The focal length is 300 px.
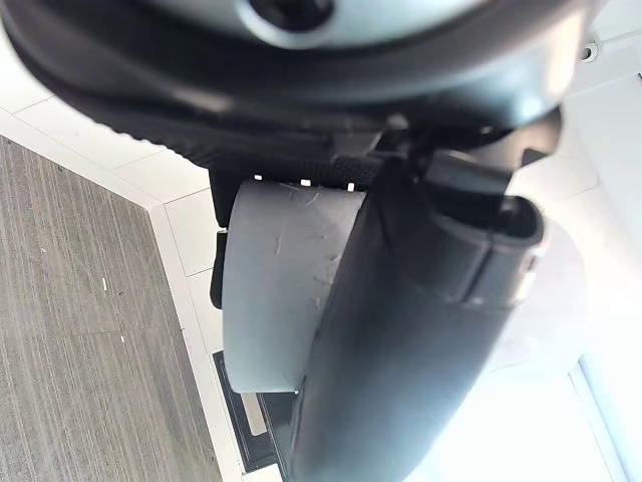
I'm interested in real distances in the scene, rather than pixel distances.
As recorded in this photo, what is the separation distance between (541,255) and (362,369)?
0.071m

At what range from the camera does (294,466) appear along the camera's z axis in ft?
0.283

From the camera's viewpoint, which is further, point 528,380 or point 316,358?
point 528,380

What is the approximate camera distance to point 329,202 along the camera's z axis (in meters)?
0.092

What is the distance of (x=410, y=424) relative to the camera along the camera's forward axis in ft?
0.220

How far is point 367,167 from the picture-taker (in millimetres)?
83

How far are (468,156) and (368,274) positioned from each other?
1.05 inches

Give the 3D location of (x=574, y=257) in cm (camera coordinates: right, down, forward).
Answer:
(7.3, 0.2, 9.4)

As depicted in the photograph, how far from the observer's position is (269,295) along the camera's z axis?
0.084m

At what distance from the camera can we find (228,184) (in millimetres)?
104

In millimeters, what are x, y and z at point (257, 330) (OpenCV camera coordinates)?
(-22, 22, 85)

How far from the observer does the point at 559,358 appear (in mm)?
95

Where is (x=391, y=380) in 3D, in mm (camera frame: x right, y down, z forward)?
(11, 26, 62)

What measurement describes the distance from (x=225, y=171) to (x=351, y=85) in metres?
0.066

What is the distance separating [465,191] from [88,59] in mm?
59

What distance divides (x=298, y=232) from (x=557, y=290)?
81 millimetres

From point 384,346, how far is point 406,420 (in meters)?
0.020

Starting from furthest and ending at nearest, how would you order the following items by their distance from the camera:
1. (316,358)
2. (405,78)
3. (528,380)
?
(528,380)
(316,358)
(405,78)

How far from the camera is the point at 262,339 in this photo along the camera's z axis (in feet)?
0.280

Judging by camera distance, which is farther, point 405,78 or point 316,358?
point 316,358

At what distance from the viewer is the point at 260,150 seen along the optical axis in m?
0.055

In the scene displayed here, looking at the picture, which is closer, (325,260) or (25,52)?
(25,52)

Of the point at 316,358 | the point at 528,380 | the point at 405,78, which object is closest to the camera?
the point at 405,78
